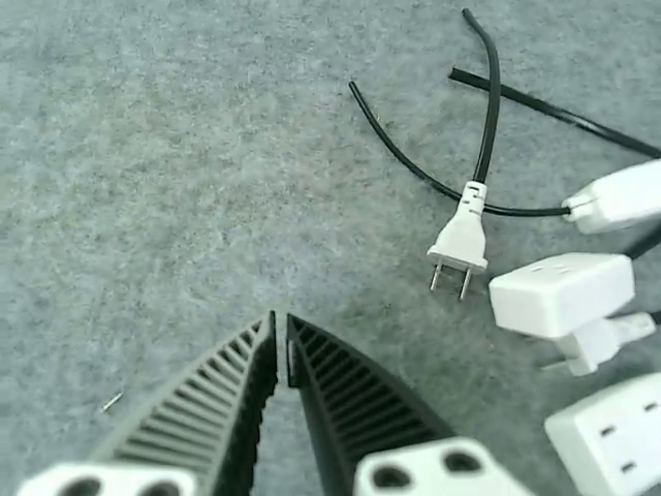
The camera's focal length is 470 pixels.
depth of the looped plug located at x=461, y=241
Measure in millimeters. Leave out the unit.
161
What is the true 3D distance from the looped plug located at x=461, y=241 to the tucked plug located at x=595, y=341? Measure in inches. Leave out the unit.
1.9
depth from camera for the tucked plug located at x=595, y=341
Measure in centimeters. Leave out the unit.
14.0
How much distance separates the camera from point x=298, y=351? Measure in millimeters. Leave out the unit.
109
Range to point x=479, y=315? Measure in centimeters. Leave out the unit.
16.6
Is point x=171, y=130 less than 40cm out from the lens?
yep
